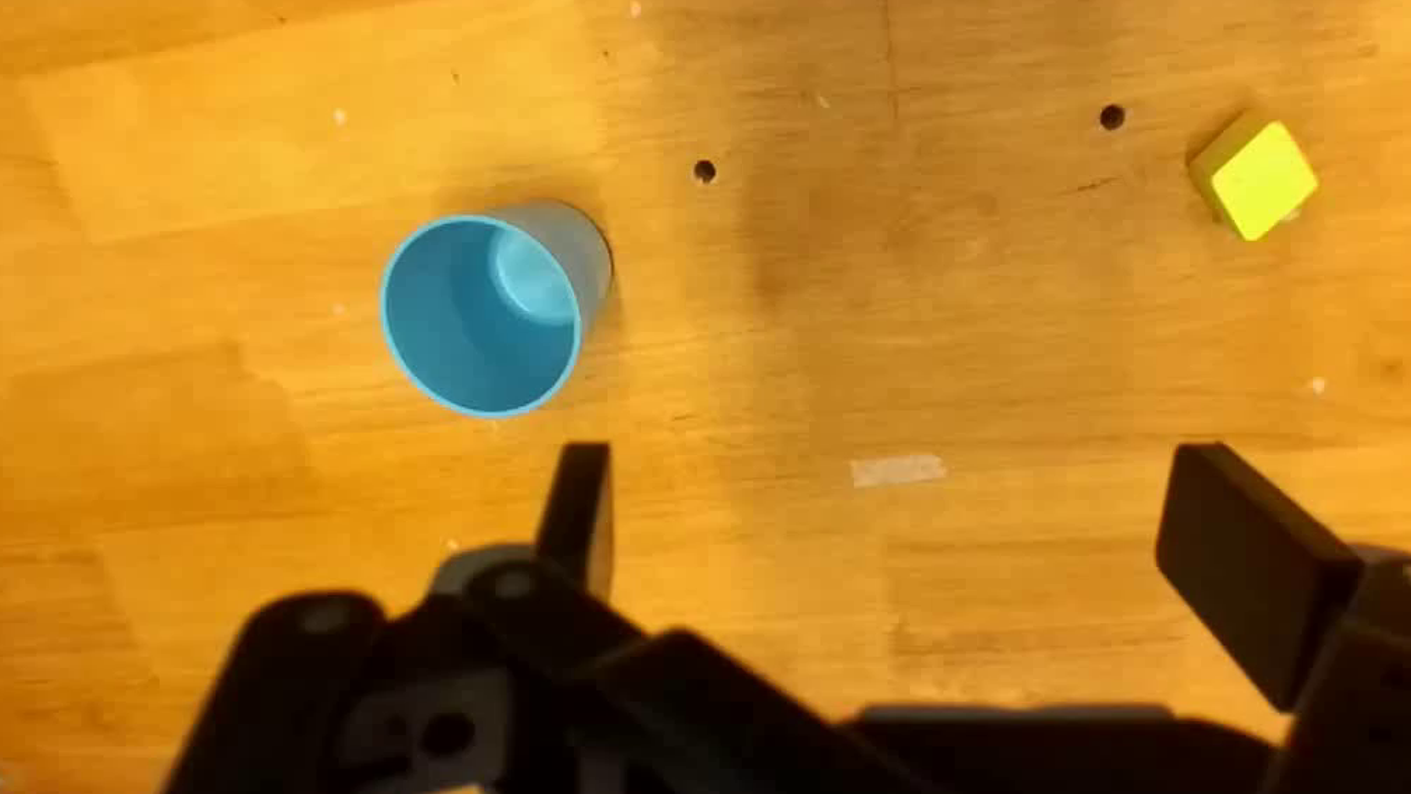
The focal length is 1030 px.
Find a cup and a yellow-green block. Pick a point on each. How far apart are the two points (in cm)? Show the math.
Cup: pixel (493, 291), depth ≈ 45.2 cm
Yellow-green block: pixel (1252, 170), depth ≈ 36.0 cm
Offset across the image ≈ 28.7 cm
Depth offset = 45.2 − 36.0 = 9.2 cm
Distance = √(offset across the image² + depth offset²) = √(28.7² + 9.2²) = 30.1 cm
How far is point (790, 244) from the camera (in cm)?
42.7
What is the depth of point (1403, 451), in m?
0.41
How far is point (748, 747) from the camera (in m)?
0.08
